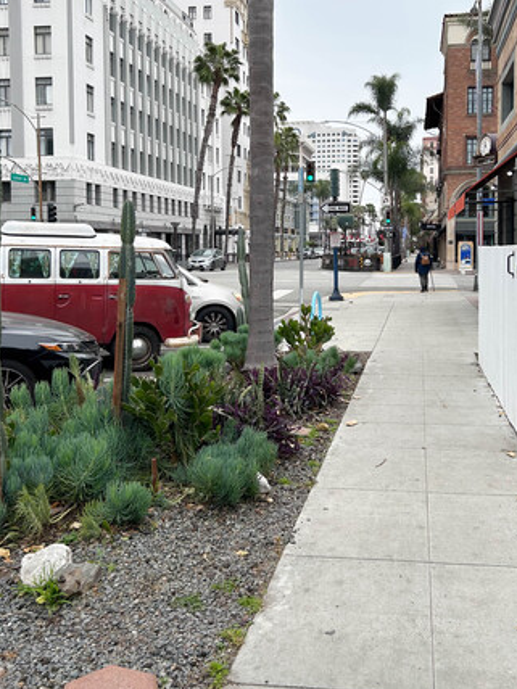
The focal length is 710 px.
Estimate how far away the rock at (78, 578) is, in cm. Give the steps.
Edges: (57, 579), (97, 579)
Real size ≈ 20.1 cm
Size in pixels = 97 − 57 = 40 px
Depth = focal length × real size / size in pixels = 710 × 20.1 / 40 = 356.8 cm
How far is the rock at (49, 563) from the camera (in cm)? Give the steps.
Edges: (19, 576), (72, 554)
Real size ≈ 29.5 cm
Size in pixels = √((72 − 19)² + (576 − 554)²) = 57 px
Depth = focal length × real size / size in pixels = 710 × 29.5 / 57 = 367.5 cm
